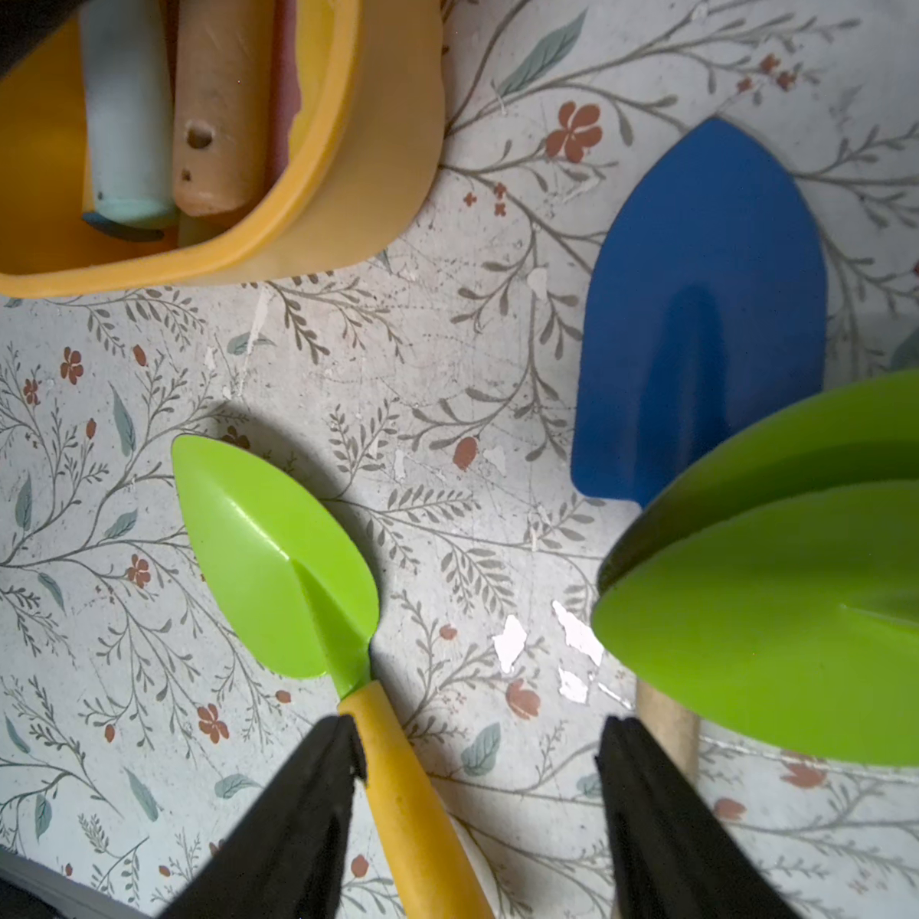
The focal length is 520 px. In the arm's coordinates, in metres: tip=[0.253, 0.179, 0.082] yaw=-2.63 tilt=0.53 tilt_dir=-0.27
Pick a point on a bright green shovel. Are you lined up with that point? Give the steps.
Bright green shovel: pixel (280, 556)
Spot straight below the gripper: (576, 596)
Offset right in the image ≈ -0.116 m
Offset up in the image ≈ 0.000 m
Image right, in the arm's axes = (cos(yaw), sin(yaw)) = (cos(-2.63), sin(-2.63)) = (-0.872, -0.490)
Image up, in the arm's axes = (-sin(yaw), cos(yaw)) = (0.490, -0.872)
Move = offset right × image right + offset up × image up = -0.116 × (-0.872, -0.490) + 0.000 × (0.490, -0.872) = (0.101, 0.057) m
New position = tip + move = (0.253, 0.179) + (0.101, 0.057) = (0.354, 0.236) m
Distance to move = √(0.101² + 0.057²) = 0.116 m
Lined up (within 0.02 m)? 0.116 ≥ 0.02, so no
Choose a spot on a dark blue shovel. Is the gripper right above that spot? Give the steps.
Dark blue shovel: pixel (701, 302)
Spot straight below the gripper: (576, 596)
Offset right in the image ≈ 0.034 m
Offset up in the image ≈ 0.083 m
Image right, in the arm's axes = (cos(yaw), sin(yaw)) = (cos(-2.63), sin(-2.63)) = (-0.872, -0.490)
Image up, in the arm's axes = (-sin(yaw), cos(yaw)) = (0.490, -0.872)
Move = offset right × image right + offset up × image up = 0.034 × (-0.872, -0.490) + 0.083 × (0.490, -0.872) = (0.011, -0.089) m
New position = tip + move = (0.253, 0.179) + (0.011, -0.089) = (0.264, 0.090) m
Distance to move = √(0.011² + (-0.089)²) = 0.090 m
Lined up (within 0.02 m)? 0.090 ≥ 0.02, so no
